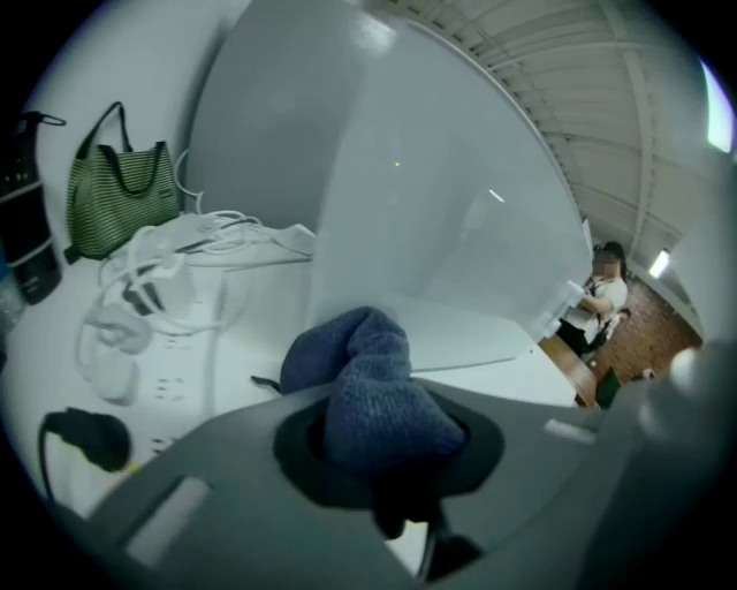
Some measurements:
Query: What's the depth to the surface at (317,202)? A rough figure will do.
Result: 0.48 metres
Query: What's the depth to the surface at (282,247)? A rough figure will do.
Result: 0.37 metres
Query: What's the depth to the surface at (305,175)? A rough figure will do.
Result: 0.42 metres
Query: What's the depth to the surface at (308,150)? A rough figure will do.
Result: 0.38 metres
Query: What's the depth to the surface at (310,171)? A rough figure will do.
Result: 0.42 metres
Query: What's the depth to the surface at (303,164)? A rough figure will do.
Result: 0.40 metres
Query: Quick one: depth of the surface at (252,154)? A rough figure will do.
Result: 0.32 metres
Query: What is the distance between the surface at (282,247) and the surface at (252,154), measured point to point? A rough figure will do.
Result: 0.28 metres
